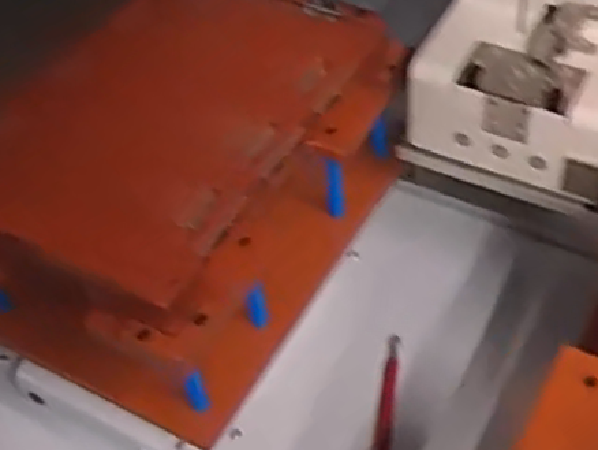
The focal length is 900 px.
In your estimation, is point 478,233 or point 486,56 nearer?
point 486,56

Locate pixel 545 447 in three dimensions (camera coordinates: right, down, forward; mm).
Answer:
(113, 101, 413)

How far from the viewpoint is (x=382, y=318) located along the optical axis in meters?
0.62

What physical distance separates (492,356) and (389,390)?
2.93 inches

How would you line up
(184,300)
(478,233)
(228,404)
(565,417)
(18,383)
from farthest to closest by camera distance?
(478,233)
(18,383)
(228,404)
(184,300)
(565,417)

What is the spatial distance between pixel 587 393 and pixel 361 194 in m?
0.24

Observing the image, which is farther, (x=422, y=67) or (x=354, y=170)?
(x=354, y=170)

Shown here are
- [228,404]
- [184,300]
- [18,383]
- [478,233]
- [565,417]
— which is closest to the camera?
[565,417]

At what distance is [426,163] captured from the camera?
0.60m

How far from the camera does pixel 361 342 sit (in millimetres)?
614

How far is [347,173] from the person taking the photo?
2.039ft

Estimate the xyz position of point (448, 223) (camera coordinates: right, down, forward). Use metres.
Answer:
(0.113, -0.001, 0.680)

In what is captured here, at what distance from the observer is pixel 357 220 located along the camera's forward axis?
2.090 ft

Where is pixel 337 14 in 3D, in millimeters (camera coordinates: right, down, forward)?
(25, -135, 573)

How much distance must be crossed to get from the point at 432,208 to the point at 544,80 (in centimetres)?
18.4

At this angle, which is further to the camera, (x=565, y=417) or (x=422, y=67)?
(x=422, y=67)

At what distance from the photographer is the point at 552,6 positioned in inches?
21.57

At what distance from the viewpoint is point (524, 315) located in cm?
62.3

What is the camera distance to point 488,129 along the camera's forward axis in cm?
54.1

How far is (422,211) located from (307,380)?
169 mm

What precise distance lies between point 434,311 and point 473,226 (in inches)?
3.39

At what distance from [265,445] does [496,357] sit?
6.38 inches

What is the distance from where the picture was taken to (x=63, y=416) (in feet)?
1.96
